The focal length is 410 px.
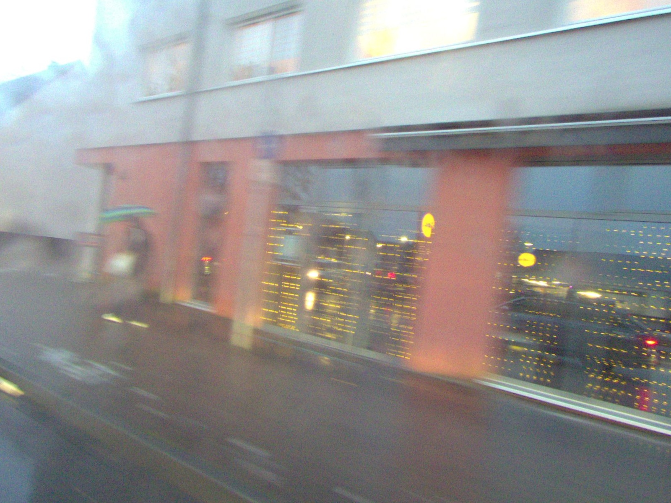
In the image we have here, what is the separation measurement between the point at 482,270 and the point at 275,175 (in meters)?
3.09

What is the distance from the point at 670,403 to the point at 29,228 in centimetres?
2192

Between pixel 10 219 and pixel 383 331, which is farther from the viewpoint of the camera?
pixel 10 219

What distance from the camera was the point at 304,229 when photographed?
7.41m

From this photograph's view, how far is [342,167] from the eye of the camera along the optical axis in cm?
685

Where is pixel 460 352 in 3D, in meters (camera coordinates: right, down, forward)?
(1.63, 1.28, 5.50)

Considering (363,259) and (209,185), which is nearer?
(363,259)

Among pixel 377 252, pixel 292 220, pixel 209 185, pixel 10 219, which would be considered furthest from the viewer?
pixel 10 219

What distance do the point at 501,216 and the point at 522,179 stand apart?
0.55m

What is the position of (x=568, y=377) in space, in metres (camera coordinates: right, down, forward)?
(2.74, 1.42, 5.00)

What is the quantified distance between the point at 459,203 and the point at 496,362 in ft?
6.76

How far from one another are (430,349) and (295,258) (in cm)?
283

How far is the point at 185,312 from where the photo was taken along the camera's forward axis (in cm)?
834

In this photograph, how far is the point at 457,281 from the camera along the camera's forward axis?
5634mm

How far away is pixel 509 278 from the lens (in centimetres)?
544

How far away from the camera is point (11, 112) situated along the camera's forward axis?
54.6 ft

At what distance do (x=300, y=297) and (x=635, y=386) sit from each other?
15.0 feet

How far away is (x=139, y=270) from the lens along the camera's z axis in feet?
20.0

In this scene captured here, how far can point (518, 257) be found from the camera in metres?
5.36

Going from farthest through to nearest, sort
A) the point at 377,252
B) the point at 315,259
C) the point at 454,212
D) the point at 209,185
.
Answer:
the point at 209,185 > the point at 315,259 > the point at 377,252 > the point at 454,212

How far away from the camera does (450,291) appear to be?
5.67 meters

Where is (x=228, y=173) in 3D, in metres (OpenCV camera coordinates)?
(-2.17, -1.51, 8.32)

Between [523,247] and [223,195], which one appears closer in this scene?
[523,247]
